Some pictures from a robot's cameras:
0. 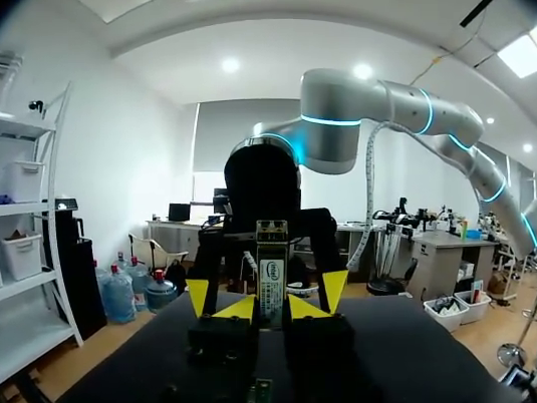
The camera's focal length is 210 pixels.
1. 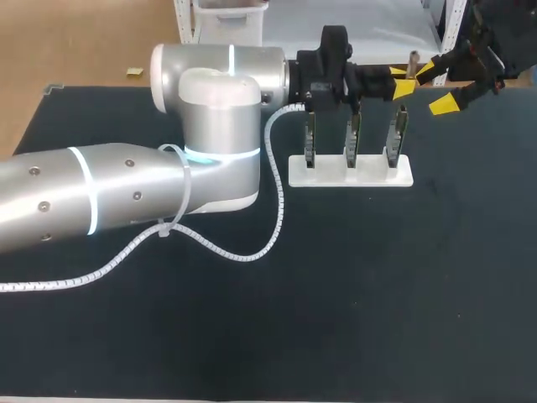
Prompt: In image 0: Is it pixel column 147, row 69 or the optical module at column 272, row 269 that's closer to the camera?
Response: the optical module at column 272, row 269

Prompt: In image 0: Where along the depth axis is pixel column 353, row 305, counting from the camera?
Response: Roughly 0.49 m from the viewpoint.

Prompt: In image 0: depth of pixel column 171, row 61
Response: Around 1.80 m.

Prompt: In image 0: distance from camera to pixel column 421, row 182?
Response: 2.53 m or so.

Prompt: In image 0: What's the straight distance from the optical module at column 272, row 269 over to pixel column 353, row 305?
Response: I'd say 0.51 m.

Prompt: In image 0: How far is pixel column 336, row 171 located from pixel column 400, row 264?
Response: Close to 2.15 m.

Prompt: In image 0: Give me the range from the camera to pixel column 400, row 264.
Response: Roughly 1.87 m.

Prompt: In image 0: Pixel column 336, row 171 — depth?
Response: The camera is 0.33 m from pixel column 336, row 171.

